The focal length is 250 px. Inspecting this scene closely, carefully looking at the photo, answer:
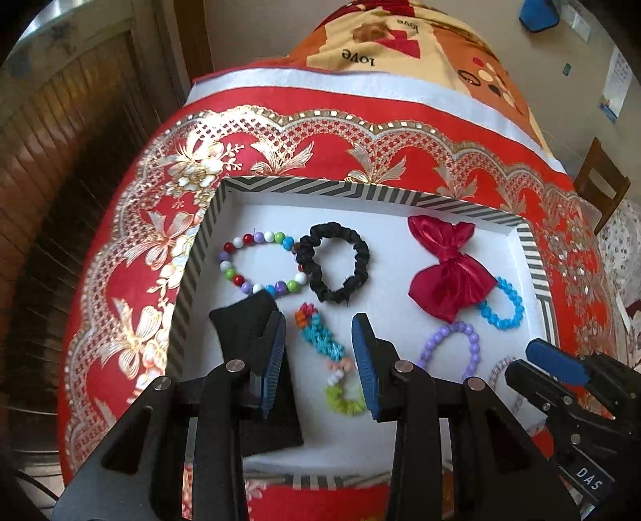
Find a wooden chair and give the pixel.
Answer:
[601, 180]

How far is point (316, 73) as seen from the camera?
269 millimetres

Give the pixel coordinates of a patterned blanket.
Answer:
[401,40]

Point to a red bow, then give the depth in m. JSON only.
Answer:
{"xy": [449, 277], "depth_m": 0.185}

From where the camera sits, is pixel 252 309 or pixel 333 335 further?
pixel 333 335

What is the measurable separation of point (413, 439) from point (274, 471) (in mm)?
141

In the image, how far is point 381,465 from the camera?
133 millimetres

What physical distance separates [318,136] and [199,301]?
0.212 meters

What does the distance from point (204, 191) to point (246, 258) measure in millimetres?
103

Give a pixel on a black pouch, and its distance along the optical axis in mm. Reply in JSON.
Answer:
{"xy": [240, 321], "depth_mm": 144}

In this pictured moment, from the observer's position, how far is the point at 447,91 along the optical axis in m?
0.260

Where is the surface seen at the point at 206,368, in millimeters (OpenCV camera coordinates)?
(-82, 79, 158)

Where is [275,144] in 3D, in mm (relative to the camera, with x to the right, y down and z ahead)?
(-47, -133, 255)

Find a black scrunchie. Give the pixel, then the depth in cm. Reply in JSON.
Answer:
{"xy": [361, 249], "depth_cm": 20.3}

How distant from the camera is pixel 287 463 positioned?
0.132 metres

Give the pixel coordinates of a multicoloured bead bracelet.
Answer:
(240, 277)

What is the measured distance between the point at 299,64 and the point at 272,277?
305mm

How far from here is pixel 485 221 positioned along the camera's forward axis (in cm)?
22.3

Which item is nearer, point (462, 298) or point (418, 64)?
point (462, 298)

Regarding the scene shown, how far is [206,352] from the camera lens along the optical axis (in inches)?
6.44

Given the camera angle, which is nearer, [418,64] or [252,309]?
[252,309]

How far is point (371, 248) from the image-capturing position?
8.48 inches

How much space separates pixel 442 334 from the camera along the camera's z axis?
0.582 feet
